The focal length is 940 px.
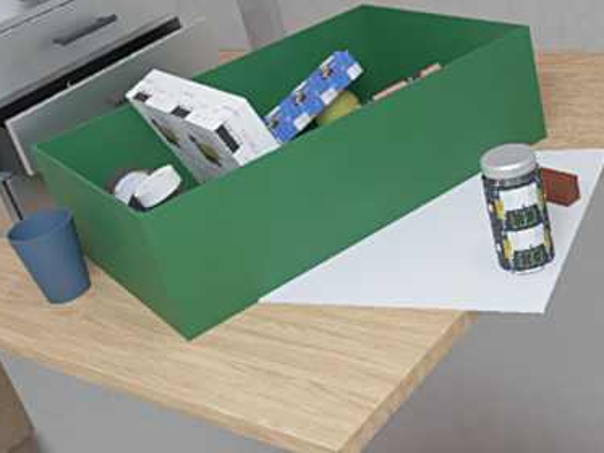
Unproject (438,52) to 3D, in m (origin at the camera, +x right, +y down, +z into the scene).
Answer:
(0.214, -0.275, 1.469)

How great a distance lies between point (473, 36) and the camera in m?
1.375

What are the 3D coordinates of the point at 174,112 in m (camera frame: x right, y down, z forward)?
(-0.167, -0.150, 1.251)

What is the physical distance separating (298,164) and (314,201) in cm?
5.5

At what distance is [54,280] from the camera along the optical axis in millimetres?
1270

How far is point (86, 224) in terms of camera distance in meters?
1.293

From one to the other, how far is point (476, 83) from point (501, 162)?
0.285 metres

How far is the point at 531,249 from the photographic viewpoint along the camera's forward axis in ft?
3.341

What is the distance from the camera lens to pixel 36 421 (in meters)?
2.632

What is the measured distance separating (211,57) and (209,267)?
67.2 cm

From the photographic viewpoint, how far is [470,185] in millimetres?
1269

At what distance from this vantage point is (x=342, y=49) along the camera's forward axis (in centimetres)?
159.2

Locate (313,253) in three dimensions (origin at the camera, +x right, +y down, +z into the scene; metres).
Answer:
(0.014, 0.033, 1.178)

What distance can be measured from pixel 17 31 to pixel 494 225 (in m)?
0.834

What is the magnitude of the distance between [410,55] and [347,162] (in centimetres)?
43.8

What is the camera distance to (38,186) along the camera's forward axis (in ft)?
4.984

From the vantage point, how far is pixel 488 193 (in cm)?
100.8
